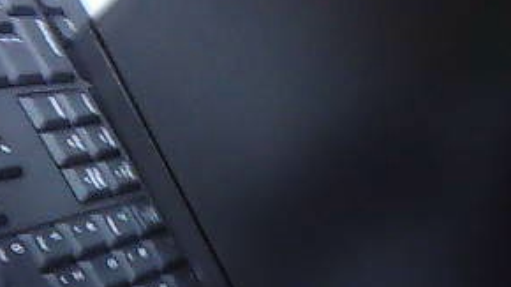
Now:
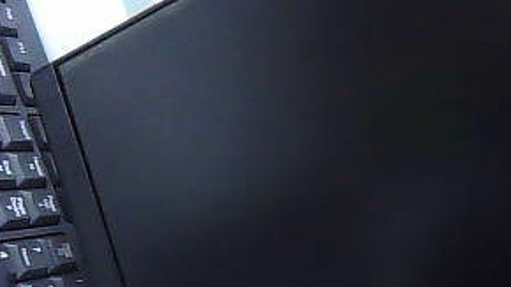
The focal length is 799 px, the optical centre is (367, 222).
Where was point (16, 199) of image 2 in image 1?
[93, 171]
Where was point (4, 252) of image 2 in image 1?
[90, 223]
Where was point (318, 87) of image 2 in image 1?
out of view
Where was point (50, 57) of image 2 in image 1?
hidden
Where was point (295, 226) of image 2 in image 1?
[353, 131]
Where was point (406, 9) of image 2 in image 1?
out of view
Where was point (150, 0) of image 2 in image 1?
out of view
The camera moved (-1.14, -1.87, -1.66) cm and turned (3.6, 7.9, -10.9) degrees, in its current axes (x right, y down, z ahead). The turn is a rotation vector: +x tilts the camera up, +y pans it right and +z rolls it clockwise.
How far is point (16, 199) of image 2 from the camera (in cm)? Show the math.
Match in image 1: (93, 171)
Lens distortion: small
Corrected for the turn = (93, 171) rotated by (-3.6, -7.9, 10.9) degrees = (-24, 155)
Shift in y = 155 − 199 = -44 px
Pixels from centre = 155 − 222 = -67 px
Depth = (focal length × move down − pixels from centre × move ahead) / shift = (799 × (-1.87) − (-67) × (-1.66)) / (-44) = (-1494.13 − 111.22) / (-44) = -1605.35 / (-44) = 36.5 cm
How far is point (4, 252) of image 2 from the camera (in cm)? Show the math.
Match in image 1: (90, 223)
Lens distortion: small
Corrected for the turn = (90, 223) rotated by (-3.6, -7.9, 10.9) degrees = (-39, 208)
Shift in y = 208 − 252 = -44 px
Pixels from centre = 208 − 222 = -14 px
Depth = (focal length × move down − pixels from centre × move ahead) / shift = (799 × (-1.87) − (-14) × (-1.66)) / (-44) = (-1494.13 − 23.24) / (-44) = -1517.37 / (-44) = 34.5 cm
